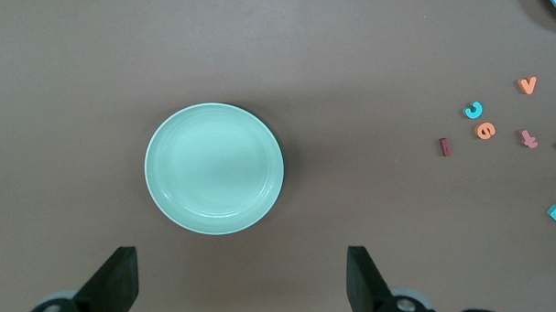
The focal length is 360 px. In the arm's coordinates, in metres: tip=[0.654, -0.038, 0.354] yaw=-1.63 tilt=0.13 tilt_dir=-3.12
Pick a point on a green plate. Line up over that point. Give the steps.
Green plate: pixel (212, 159)
Going straight down, the gripper lands at: (255, 110)
Error right in the image: about -0.064 m
Error up in the image: about -0.070 m
Image right, in the arm's axes = (cos(yaw), sin(yaw)) = (cos(-1.63), sin(-1.63)) = (-0.059, -0.998)
Image up, in the arm's axes = (-sin(yaw), cos(yaw)) = (0.998, -0.059)
Move = error right * image right + error up * image up = -0.064 * (-0.059, -0.998) + (-0.070) * (0.998, -0.059) = (-0.066, 0.068) m
Target = tip + move = (0.654, -0.038) + (-0.066, 0.068) = (0.588, 0.030) m
Distance to move = sqrt((-0.066)^2 + 0.068^2) = 0.095 m
Already lined up (within 0.02 m)? 0.095 >= 0.02, so no
